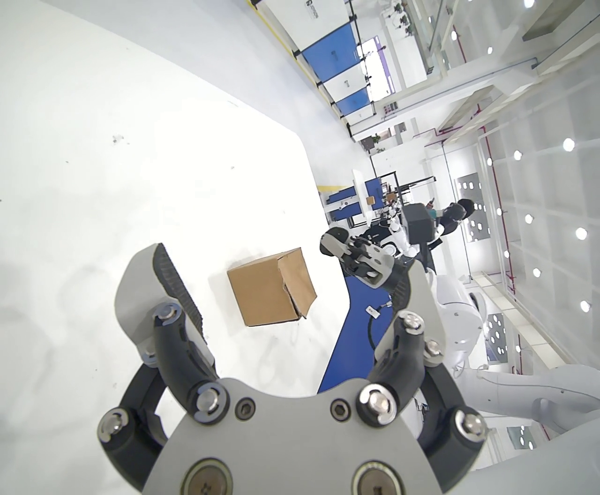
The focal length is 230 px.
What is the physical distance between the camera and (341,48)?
364.1 centimetres

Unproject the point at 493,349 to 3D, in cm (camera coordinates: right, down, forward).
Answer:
(520.4, 248.8, 545.3)

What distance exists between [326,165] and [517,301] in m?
5.989

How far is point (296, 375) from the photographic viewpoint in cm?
39.5

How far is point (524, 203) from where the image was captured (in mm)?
4761

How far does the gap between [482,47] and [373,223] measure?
193.92 inches

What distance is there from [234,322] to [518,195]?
7179mm

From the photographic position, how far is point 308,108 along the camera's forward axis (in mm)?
3677

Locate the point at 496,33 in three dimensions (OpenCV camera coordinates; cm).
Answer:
(385.0, -414.6, 363.8)

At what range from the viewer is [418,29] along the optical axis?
452.9cm

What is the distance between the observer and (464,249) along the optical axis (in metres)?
5.796

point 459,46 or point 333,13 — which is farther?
point 459,46

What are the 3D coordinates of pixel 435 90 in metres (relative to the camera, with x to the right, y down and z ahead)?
(3.043, -3.466, 4.526)

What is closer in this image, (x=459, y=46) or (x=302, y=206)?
(x=302, y=206)

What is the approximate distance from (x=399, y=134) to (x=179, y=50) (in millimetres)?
6136

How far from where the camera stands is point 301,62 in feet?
12.510

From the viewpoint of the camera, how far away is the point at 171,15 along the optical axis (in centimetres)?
128.1

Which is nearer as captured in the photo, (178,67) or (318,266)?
(178,67)

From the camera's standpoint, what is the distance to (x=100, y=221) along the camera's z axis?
183 mm

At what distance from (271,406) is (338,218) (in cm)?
325.4

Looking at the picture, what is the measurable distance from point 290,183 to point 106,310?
47.4 cm

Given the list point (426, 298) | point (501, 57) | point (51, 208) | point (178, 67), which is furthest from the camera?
point (501, 57)

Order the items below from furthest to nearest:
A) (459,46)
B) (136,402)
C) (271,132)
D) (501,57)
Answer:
(459,46)
(501,57)
(271,132)
(136,402)
